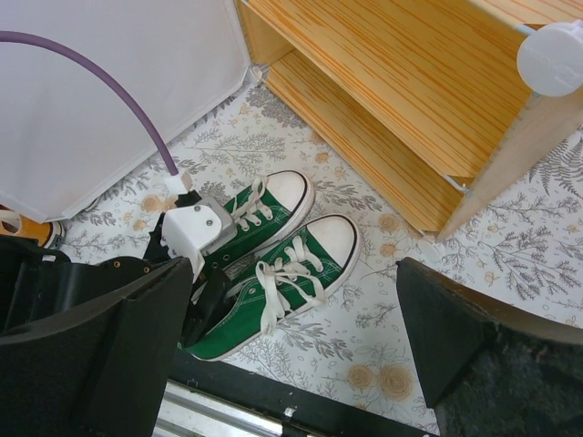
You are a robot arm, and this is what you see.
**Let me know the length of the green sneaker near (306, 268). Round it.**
25 centimeters

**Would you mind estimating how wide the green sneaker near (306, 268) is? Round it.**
7 centimeters

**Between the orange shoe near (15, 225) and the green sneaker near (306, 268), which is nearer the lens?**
the green sneaker

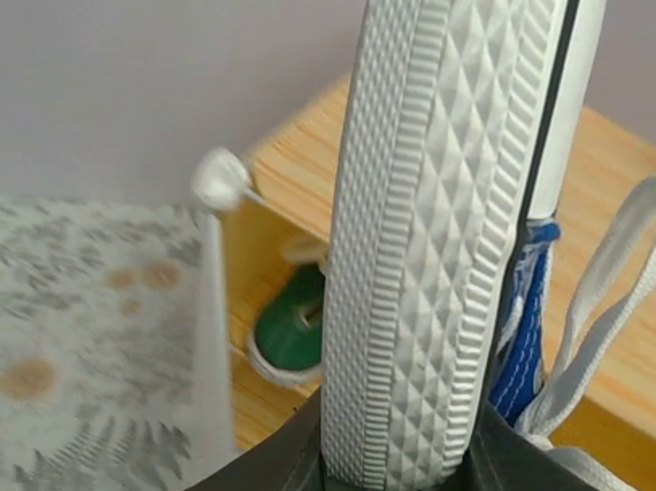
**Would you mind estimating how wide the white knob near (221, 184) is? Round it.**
3 centimeters

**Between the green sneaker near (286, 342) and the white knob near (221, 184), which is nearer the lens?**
the white knob

